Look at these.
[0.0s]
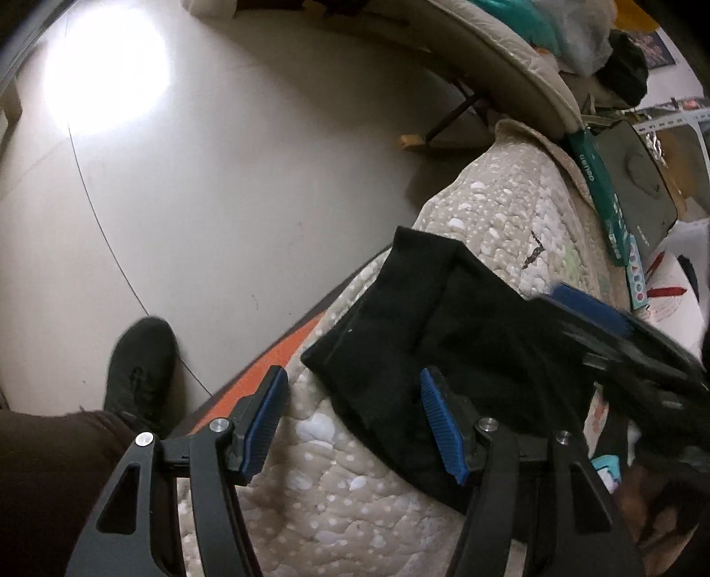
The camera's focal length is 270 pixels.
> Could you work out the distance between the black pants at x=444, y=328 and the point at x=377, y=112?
74.6 cm
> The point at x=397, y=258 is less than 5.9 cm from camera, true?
no
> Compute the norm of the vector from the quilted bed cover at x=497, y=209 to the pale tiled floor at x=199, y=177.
44.1 cm
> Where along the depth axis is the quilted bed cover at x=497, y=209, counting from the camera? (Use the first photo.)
22.8 cm
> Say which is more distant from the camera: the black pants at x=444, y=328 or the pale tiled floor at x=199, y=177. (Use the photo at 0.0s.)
the pale tiled floor
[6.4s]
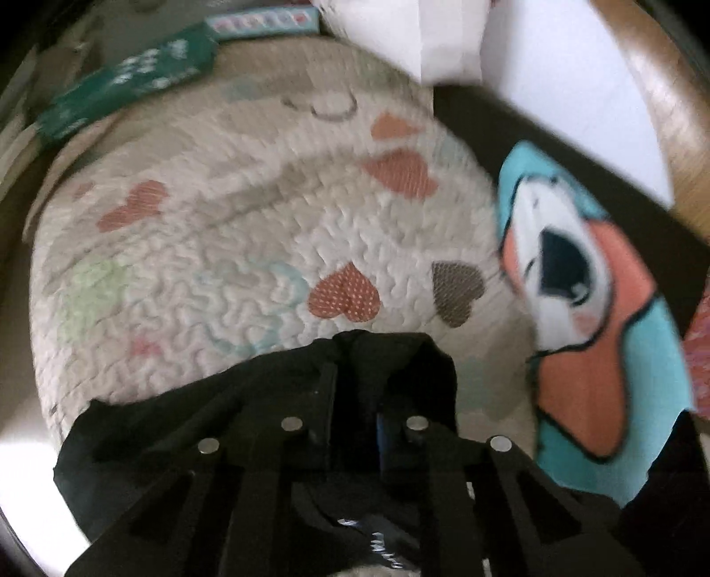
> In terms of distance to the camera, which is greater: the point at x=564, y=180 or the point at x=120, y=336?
the point at x=564, y=180
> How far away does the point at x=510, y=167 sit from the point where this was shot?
31.6 cm
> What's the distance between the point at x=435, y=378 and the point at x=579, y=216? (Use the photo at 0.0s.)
60.3 cm
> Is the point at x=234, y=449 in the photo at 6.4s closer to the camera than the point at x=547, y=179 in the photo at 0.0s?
yes
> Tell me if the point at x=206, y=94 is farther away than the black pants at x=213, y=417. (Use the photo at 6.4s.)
yes
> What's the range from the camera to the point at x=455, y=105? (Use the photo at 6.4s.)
39.9 cm
